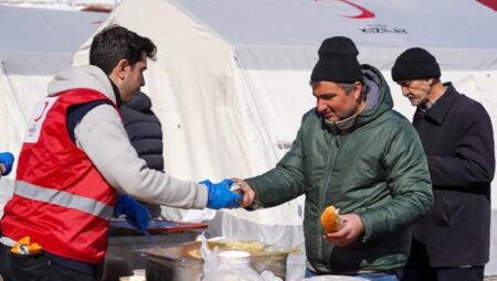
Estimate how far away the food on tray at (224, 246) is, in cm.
598.6
